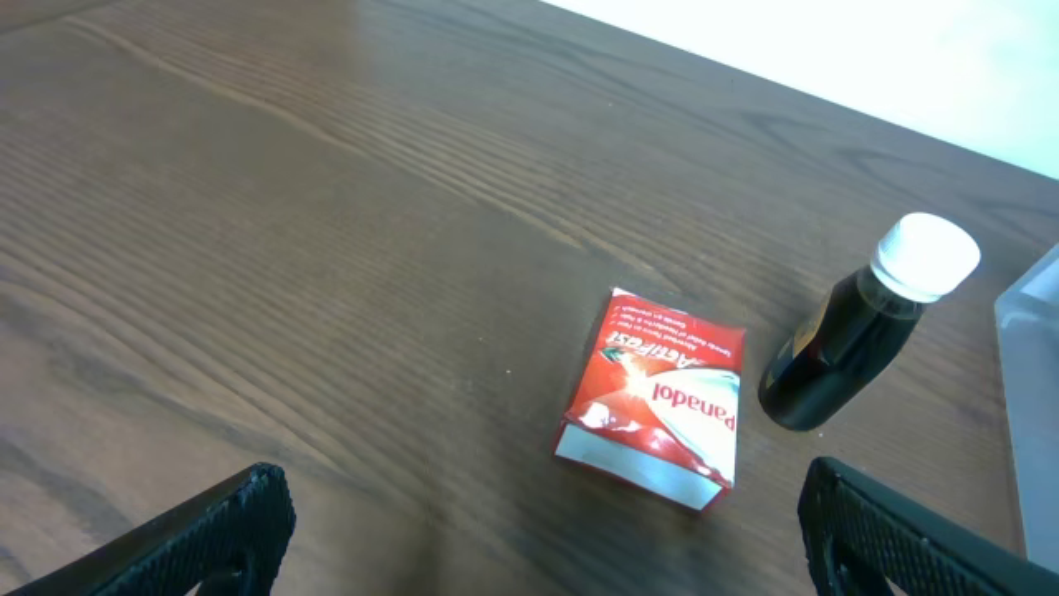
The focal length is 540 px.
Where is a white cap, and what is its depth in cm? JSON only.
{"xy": [929, 254], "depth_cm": 19.7}
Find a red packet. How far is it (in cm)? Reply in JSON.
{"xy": [652, 414], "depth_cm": 22.1}
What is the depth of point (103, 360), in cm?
23.7
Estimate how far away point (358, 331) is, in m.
0.267
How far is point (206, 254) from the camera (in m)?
0.285
